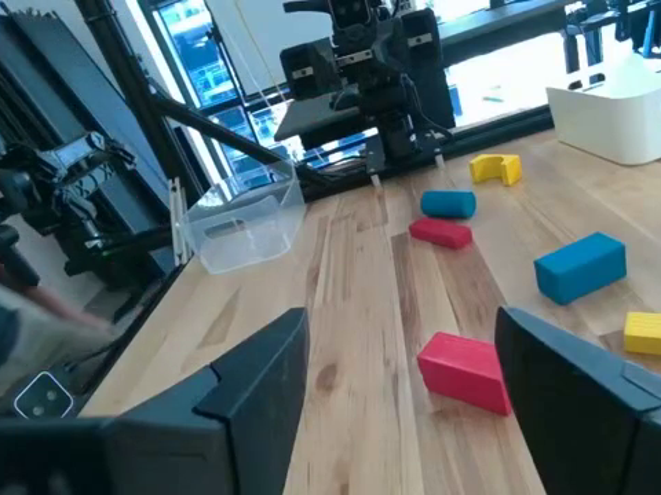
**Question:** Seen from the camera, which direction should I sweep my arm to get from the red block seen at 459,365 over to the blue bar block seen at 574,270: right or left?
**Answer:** right

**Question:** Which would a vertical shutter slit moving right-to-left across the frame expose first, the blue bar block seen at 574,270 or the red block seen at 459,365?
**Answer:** the blue bar block

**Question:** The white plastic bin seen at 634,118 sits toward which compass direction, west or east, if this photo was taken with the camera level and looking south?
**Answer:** west

